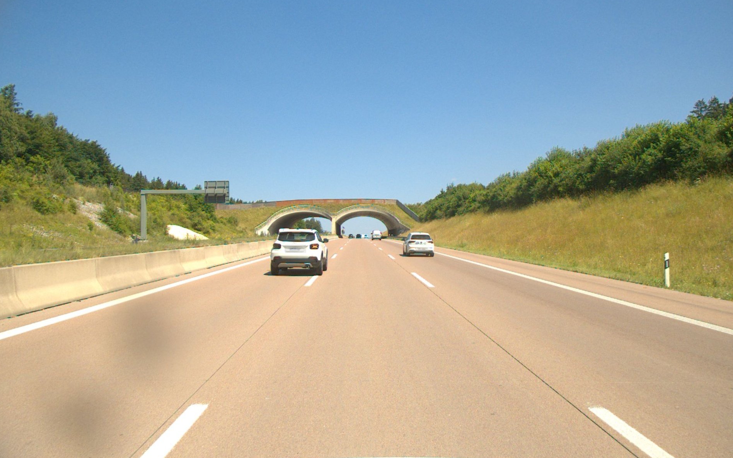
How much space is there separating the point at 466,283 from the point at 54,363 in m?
12.9

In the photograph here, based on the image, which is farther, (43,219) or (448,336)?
(43,219)

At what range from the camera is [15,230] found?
59.9m

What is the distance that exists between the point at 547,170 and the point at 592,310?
5911 centimetres

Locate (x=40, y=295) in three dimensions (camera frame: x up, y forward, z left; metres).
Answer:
(-1.22, 12.04, 6.26)

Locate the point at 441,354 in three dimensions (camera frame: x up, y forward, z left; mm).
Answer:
(-1501, 7786, -938)

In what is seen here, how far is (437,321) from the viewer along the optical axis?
10722mm

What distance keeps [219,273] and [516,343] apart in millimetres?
15604

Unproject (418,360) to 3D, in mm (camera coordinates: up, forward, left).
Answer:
(-1508, 7506, -632)

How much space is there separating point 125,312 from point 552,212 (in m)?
48.4

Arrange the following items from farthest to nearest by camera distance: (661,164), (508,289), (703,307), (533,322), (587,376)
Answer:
(661,164) → (508,289) → (703,307) → (533,322) → (587,376)

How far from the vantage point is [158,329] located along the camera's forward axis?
969cm

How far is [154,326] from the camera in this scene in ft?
32.8

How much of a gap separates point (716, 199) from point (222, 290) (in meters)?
25.5

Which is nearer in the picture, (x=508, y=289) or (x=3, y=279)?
(x=3, y=279)

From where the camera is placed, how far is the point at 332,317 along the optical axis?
11.1 m

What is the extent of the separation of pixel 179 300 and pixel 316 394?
28.2 feet

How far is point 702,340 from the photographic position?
29.3 feet

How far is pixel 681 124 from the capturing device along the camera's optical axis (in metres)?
40.7

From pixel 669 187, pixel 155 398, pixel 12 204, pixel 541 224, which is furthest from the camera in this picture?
pixel 12 204

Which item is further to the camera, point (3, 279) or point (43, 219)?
point (43, 219)

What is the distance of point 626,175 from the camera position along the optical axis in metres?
45.8

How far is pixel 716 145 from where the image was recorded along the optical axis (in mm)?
35238
